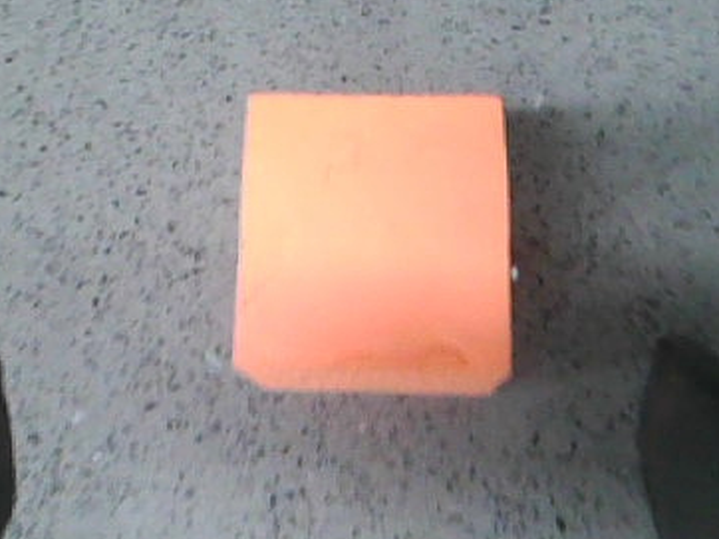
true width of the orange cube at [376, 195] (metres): 0.06
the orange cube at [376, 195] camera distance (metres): 0.22
